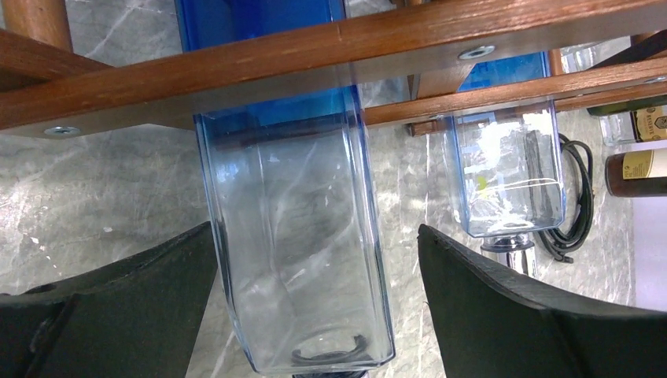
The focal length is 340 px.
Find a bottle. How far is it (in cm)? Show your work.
Position in the image: (635, 169)
Edge pixels: (635, 151), (637, 196)
Apparent size = √((637 − 635)² + (196 − 151)²) = 45 px
Physical size ≈ 7.2 cm
Depth = focal length × physical size ÷ apparent size = 340 × 7.2 ÷ 45 = 54.4 cm
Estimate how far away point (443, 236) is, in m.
0.126
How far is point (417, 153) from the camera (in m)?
0.292
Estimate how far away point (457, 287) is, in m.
0.103
